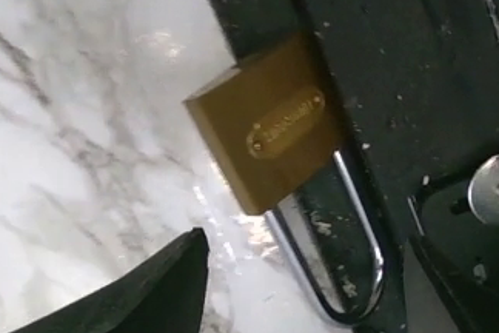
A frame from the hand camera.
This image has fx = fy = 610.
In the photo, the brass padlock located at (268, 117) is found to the left of the gripper.
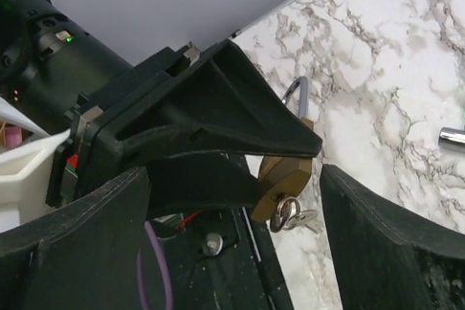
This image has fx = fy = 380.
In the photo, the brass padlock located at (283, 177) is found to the right of the gripper.
